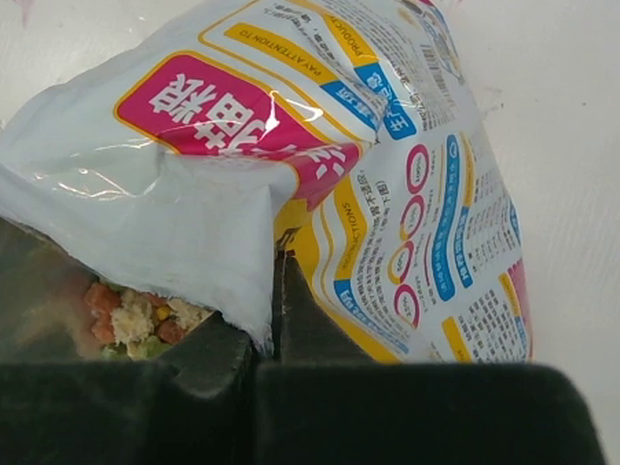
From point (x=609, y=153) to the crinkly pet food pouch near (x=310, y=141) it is 0.35m.
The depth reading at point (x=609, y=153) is 0.41m.
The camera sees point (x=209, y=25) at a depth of 0.17m.
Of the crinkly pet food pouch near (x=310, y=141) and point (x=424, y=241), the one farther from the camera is point (x=424, y=241).
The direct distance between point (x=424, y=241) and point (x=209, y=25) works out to 0.11m.
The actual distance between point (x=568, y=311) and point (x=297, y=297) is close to 0.36m.
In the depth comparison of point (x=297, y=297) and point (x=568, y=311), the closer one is point (x=297, y=297).
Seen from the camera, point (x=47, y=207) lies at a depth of 0.13m.
